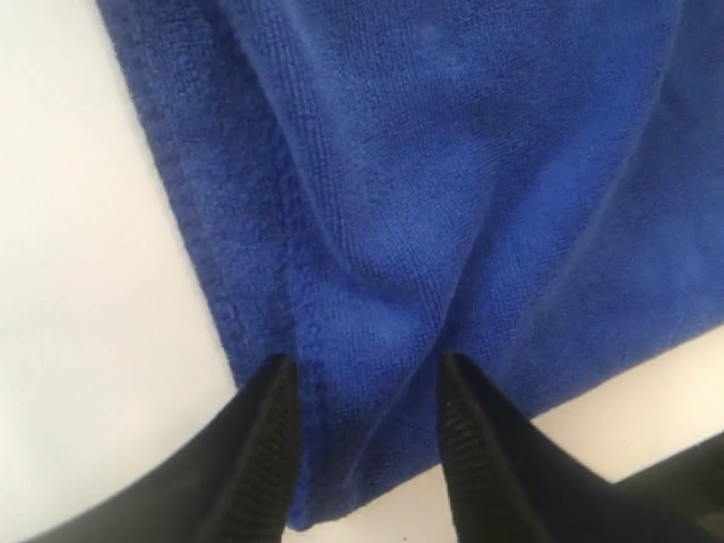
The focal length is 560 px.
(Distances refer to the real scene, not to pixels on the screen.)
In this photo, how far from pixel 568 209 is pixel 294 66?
0.08 meters

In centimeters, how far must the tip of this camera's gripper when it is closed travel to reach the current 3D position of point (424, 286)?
3.2

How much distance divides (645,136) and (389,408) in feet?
0.37

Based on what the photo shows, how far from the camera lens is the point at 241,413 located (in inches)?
3.56

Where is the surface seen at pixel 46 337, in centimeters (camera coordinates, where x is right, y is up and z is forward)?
(-6.9, -2.0, 12.5)

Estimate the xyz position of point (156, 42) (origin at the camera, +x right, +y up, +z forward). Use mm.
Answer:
(-43, 43, 119)

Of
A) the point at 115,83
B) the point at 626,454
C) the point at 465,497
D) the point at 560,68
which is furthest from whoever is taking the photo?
the point at 626,454

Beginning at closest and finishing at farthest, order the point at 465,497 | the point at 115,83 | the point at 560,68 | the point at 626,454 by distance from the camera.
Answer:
the point at 465,497
the point at 115,83
the point at 560,68
the point at 626,454

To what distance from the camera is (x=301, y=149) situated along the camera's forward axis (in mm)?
127

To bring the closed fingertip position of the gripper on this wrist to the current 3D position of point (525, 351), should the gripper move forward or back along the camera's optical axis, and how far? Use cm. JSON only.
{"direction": "forward", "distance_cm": 4.1}

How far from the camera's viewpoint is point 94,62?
11.8cm

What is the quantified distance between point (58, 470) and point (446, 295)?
10.2cm

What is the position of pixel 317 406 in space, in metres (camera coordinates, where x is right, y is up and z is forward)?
(-0.010, -0.039, 0.134)

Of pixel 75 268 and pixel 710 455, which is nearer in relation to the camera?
pixel 75 268

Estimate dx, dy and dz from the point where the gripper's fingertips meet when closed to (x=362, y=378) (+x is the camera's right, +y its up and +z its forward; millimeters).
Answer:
(-1, 0, 16)

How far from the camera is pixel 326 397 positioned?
135 mm

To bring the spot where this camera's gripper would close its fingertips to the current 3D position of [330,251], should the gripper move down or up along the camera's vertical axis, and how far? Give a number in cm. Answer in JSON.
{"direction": "up", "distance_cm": 3.1}

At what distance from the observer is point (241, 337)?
0.457ft

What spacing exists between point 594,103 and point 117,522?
14.8cm

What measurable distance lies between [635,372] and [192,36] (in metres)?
0.18

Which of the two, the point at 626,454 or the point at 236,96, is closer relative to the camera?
the point at 236,96

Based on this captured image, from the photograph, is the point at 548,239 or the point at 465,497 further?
the point at 548,239

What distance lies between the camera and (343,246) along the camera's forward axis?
13.4 cm

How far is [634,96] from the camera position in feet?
0.51

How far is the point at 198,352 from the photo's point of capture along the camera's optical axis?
0.14 meters

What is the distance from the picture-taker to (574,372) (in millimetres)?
167

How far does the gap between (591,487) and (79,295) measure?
10.9 cm
